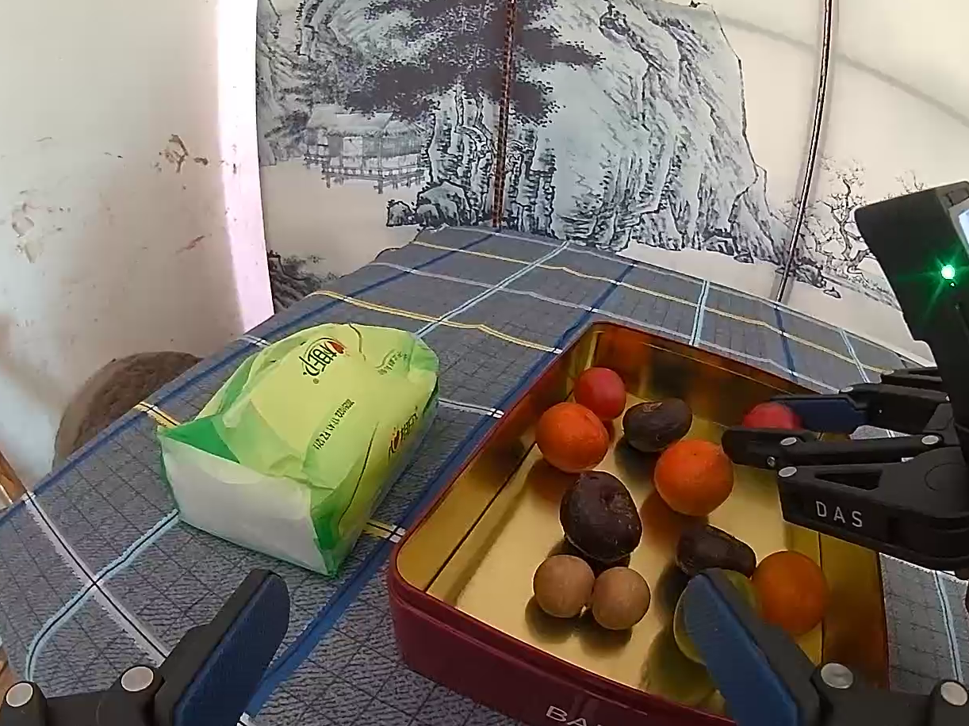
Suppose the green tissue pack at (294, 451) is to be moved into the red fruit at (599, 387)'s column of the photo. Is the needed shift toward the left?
No.
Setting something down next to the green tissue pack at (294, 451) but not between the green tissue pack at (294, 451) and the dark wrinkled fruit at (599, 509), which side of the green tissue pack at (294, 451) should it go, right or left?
Left.
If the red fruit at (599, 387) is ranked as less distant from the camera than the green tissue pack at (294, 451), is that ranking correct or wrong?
Wrong.
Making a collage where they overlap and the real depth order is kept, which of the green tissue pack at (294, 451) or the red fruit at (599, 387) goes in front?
The green tissue pack.
